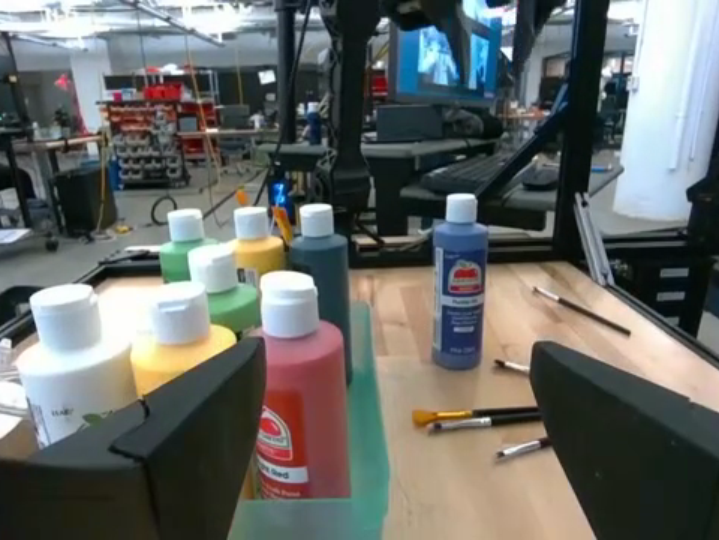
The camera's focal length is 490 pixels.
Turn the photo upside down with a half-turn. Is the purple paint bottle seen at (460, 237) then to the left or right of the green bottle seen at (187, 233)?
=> left
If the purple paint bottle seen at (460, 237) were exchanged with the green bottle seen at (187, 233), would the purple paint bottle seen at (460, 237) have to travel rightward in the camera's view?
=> no
